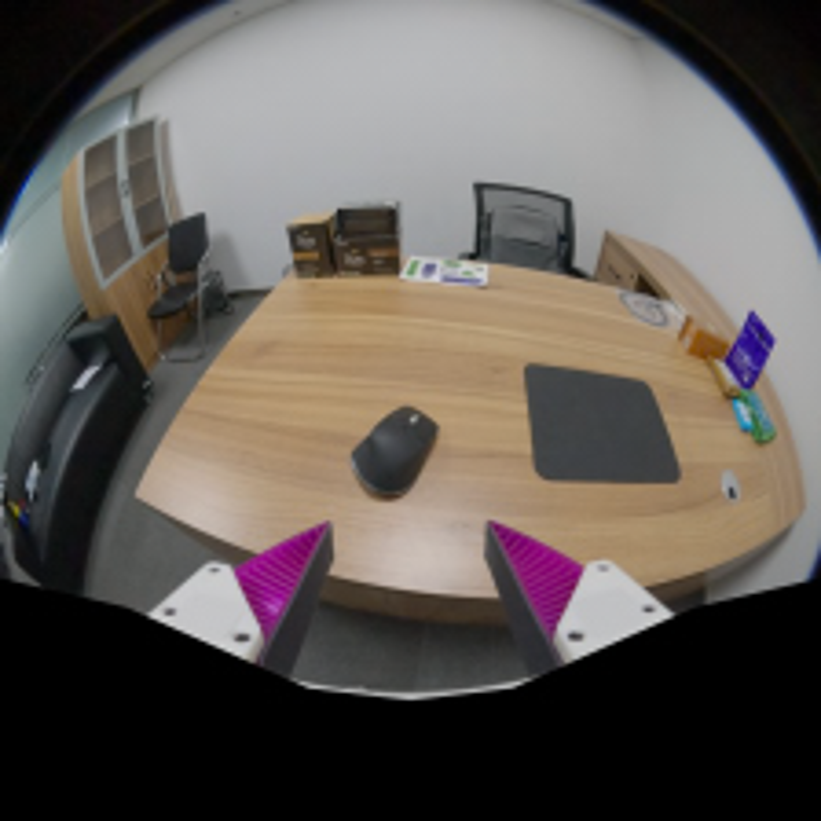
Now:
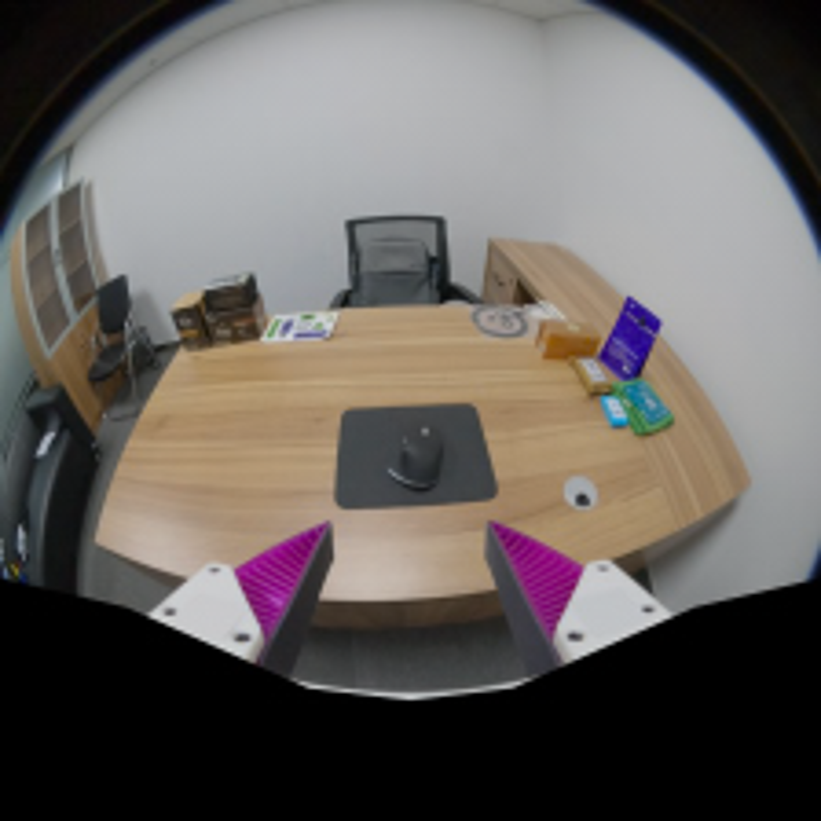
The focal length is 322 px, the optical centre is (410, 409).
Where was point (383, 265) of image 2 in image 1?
[514, 232]
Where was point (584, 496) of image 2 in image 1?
[733, 490]
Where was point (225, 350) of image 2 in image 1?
[353, 281]
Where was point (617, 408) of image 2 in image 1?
[745, 413]
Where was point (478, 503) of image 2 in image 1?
[668, 485]
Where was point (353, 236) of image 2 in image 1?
[481, 199]
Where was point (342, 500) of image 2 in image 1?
[542, 468]
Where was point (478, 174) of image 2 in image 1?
[592, 166]
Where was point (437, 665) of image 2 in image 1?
[508, 667]
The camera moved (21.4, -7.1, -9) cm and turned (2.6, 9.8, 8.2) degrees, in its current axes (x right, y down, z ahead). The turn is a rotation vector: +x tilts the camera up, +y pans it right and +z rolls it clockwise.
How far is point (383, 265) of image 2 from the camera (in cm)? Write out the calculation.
Match in image 1: (514, 232)
Lens distortion: too large to triangulate
Depth ≈ 116.5 cm
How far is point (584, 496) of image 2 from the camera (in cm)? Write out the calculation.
Match in image 1: (733, 490)
Lens distortion: too large to triangulate
Depth ≈ 48.2 cm
